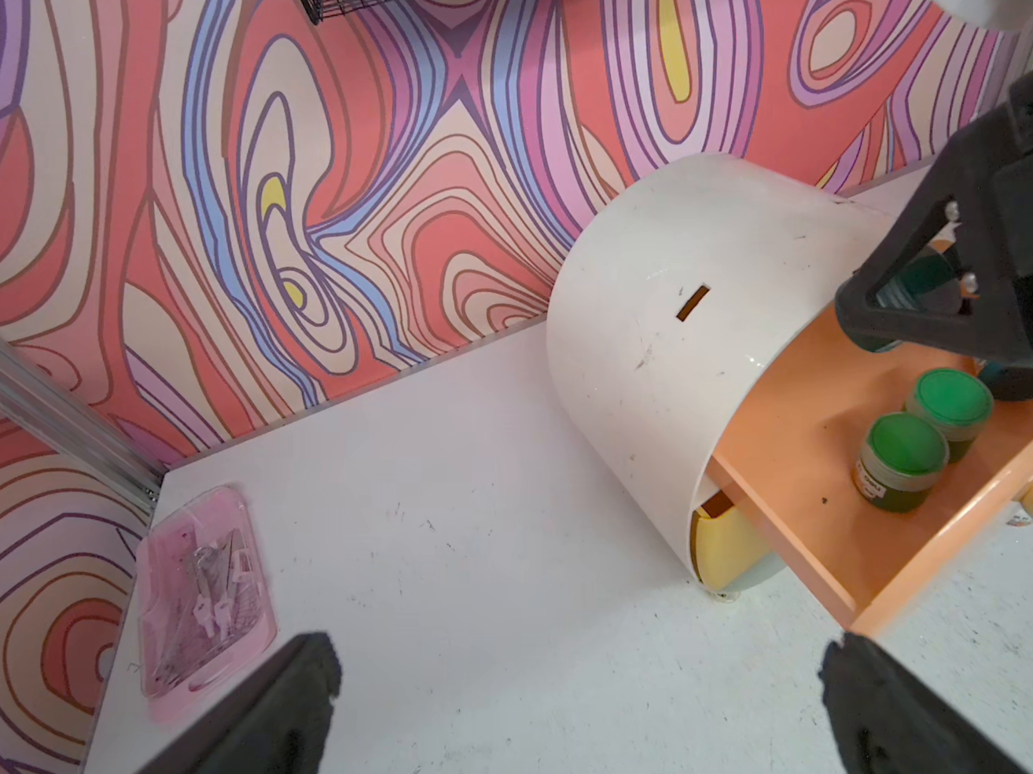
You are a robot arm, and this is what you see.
The pink case has a width of 11.6 cm.
The camera is separated from the green can located at <905, 452> by 24.0 cm.
The straight-line distance between the green can located at <905, 452> and the pink case located at <187, 658> is 56.5 cm.
In camera coordinates, the pink case has a depth of 45.3 cm.
